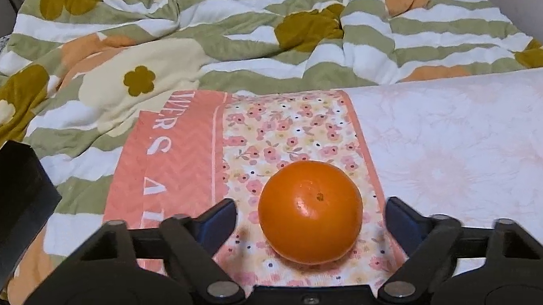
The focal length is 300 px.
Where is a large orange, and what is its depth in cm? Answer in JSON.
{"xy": [311, 207], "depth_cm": 14.6}
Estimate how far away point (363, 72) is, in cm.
52.6
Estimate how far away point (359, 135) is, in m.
0.235
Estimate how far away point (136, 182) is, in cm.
18.5
